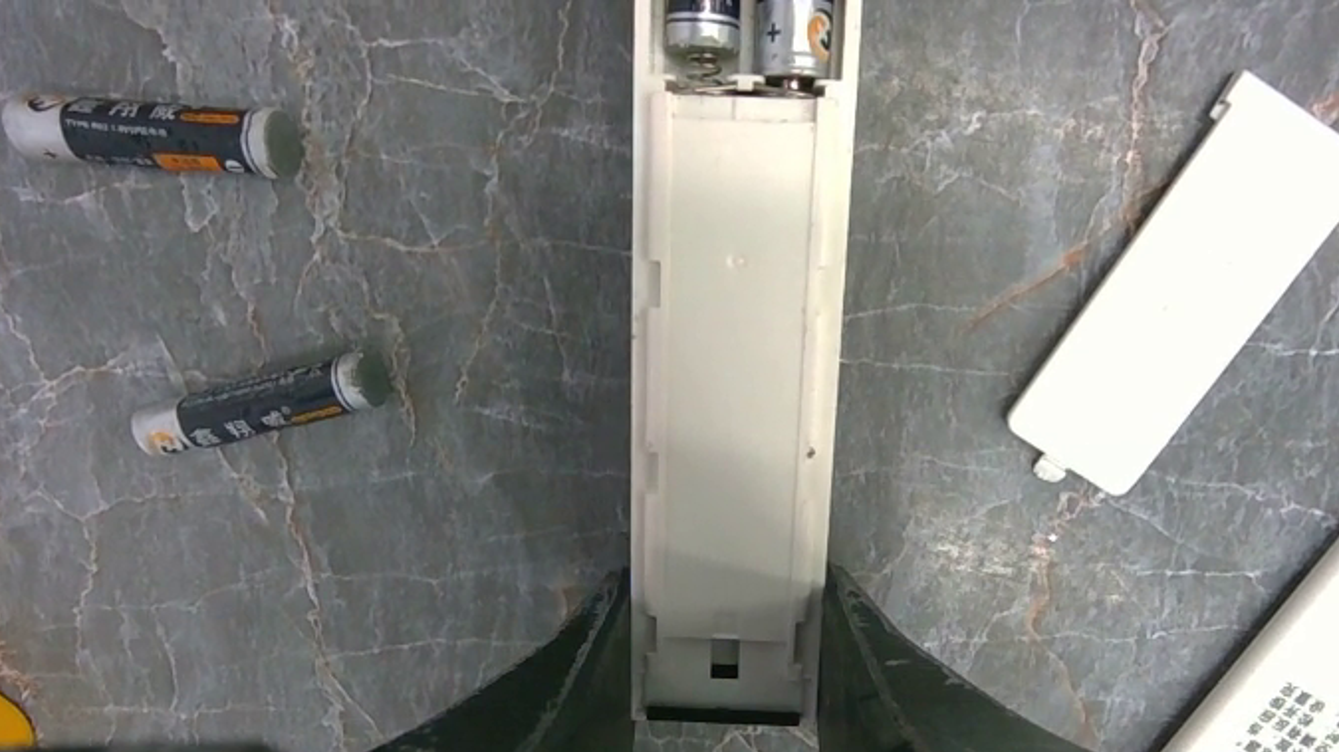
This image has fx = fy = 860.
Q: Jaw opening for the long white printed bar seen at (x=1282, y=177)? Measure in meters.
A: 0.023 meters
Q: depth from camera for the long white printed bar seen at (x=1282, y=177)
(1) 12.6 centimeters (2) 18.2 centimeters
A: 1
